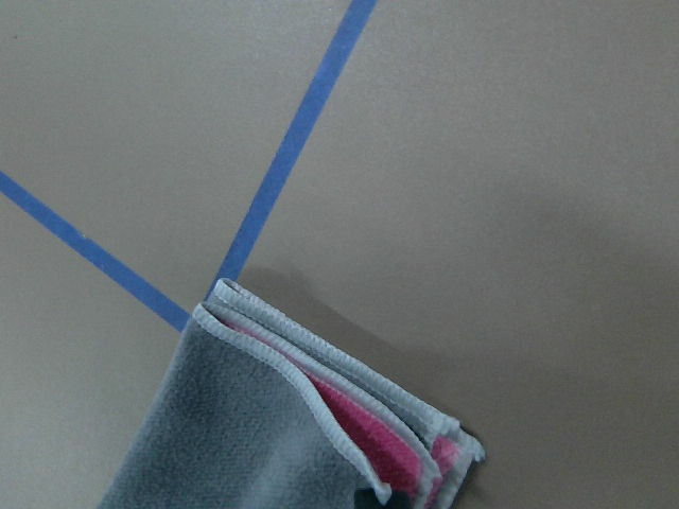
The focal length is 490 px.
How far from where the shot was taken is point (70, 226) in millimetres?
258

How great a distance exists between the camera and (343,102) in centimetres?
20.1

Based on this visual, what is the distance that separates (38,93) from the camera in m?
0.269

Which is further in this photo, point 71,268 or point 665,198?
point 71,268

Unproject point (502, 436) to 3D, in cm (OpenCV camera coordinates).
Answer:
(5.9, 6.6, 17.7)

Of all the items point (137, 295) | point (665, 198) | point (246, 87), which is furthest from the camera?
point (137, 295)

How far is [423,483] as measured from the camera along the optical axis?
16.9cm

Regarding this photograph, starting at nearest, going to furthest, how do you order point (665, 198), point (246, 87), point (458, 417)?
1. point (665, 198)
2. point (458, 417)
3. point (246, 87)

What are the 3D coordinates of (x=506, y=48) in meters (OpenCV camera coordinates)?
(0.061, -0.075, 0.178)

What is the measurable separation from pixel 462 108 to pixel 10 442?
0.973 ft

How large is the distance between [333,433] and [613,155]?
0.441 feet

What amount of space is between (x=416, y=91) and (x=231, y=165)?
0.088 meters

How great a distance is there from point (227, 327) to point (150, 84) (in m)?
0.130

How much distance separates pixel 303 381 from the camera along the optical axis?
18.0 centimetres

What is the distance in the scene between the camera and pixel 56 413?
26.1 cm

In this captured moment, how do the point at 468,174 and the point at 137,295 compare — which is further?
the point at 137,295

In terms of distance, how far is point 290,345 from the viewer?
0.190m

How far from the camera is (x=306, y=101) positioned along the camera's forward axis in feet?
0.681

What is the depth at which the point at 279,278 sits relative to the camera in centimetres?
21.1

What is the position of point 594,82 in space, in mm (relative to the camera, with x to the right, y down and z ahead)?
(87, -58, 167)

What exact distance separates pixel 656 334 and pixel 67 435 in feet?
0.903

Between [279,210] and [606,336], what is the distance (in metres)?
0.133

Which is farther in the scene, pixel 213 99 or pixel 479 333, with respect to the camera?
pixel 213 99
